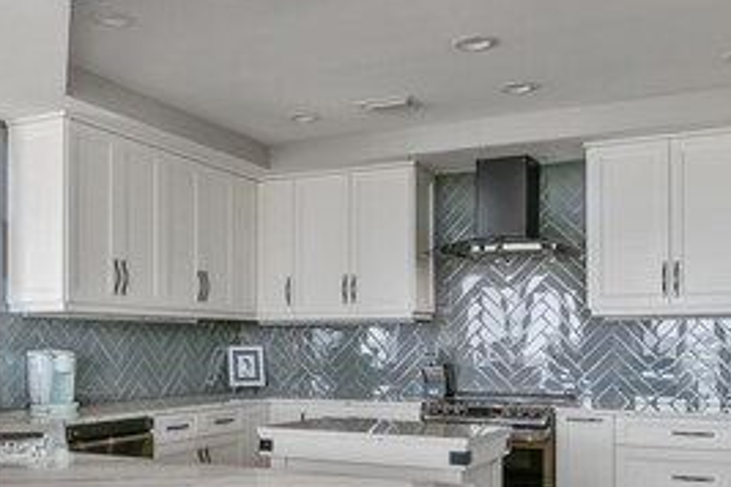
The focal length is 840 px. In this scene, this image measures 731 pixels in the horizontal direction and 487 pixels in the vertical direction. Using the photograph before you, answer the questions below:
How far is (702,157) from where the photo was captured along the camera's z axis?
4653 millimetres

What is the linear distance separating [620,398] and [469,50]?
231 centimetres

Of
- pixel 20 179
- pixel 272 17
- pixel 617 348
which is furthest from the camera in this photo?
pixel 617 348

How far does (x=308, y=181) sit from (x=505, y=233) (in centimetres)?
135

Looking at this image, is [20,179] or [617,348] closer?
[20,179]

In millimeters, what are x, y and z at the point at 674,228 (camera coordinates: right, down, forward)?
(1658, -60, 4692)

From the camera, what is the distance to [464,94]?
4557mm

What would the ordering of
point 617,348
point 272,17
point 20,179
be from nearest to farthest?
point 272,17
point 20,179
point 617,348

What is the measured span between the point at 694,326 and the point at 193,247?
9.64 ft

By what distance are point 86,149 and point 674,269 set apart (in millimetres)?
3158

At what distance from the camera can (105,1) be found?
3311mm

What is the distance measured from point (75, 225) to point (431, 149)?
2145mm

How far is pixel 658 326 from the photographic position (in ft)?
16.4

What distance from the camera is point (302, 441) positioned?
3.45 m

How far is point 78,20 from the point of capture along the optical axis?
3.50 meters

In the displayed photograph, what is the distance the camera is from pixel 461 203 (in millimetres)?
5609

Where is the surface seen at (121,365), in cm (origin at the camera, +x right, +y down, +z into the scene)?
(-147, 74, 492)

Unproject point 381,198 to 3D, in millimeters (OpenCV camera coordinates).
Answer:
(86, -264, 5352)

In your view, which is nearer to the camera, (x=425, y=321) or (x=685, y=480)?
(x=685, y=480)

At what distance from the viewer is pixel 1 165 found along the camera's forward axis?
13.6 ft

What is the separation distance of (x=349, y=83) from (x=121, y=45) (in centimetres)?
114

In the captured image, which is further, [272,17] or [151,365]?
[151,365]

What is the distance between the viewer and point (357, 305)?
17.5 ft
